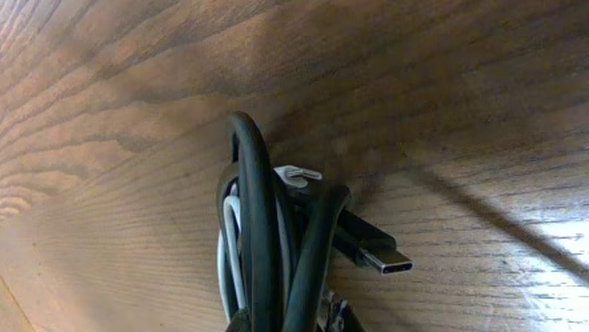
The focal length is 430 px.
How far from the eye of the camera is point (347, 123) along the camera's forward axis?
117 mm

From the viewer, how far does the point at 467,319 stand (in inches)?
4.61

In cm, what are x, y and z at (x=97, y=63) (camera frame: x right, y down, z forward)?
(-8.8, -4.6, 19.3)

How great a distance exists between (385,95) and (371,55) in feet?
0.033

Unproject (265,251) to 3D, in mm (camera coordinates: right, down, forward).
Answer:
(-6, 17, 87)

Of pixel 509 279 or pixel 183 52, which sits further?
pixel 183 52

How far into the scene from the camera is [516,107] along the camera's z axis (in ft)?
0.290

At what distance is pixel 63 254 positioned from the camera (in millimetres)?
385

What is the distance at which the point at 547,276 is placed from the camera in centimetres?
9.8

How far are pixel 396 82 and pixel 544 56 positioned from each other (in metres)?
0.031

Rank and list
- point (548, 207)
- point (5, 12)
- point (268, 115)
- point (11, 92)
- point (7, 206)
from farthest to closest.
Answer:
point (7, 206)
point (11, 92)
point (5, 12)
point (268, 115)
point (548, 207)

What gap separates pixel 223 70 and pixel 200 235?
0.087 metres

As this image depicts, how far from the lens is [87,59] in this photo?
19.9 centimetres

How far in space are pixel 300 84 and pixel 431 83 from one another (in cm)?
3.8

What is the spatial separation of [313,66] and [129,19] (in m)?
0.086

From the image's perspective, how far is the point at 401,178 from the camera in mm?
113

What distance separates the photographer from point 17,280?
2.117 feet

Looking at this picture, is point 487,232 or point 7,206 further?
point 7,206

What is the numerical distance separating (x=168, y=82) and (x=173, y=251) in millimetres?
98

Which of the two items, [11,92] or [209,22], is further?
[11,92]

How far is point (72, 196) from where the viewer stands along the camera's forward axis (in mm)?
296

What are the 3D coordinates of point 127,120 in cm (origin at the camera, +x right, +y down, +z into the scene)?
(-7.7, -2.1, 19.8)

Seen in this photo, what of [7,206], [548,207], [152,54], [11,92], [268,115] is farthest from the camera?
[7,206]
